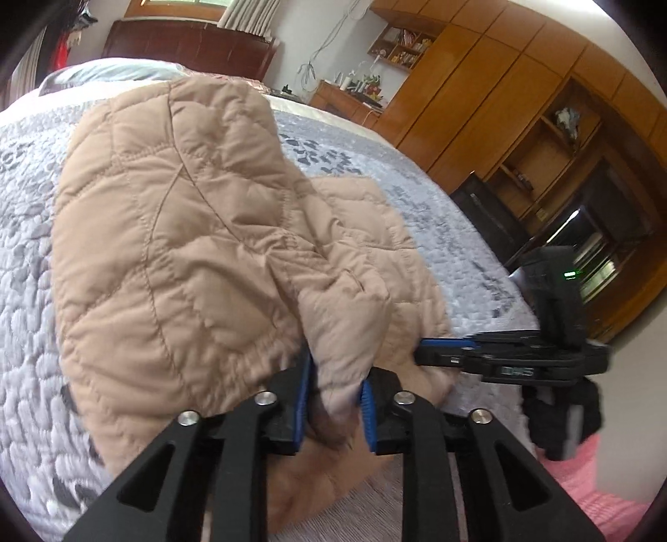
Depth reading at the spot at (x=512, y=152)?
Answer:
From where the picture was taken, the spot at (x=512, y=152) is about 1.20 meters away.
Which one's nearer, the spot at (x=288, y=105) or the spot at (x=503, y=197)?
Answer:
Between the spot at (x=288, y=105) and the spot at (x=503, y=197), the one that comes first in depth is the spot at (x=288, y=105).
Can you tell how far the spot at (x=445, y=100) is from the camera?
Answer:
The camera is separated from the spot at (x=445, y=100) by 1.42 meters.
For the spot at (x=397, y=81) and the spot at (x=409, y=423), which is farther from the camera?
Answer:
Comparing the spot at (x=397, y=81) with the spot at (x=409, y=423), the object at greater depth is the spot at (x=397, y=81).
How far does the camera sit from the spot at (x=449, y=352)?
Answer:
The spot at (x=449, y=352) has a depth from the camera of 0.19 meters.
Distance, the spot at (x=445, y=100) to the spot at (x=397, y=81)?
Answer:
The spot at (x=397, y=81) lies at a distance from the spot at (x=445, y=100) of about 1.35 meters.
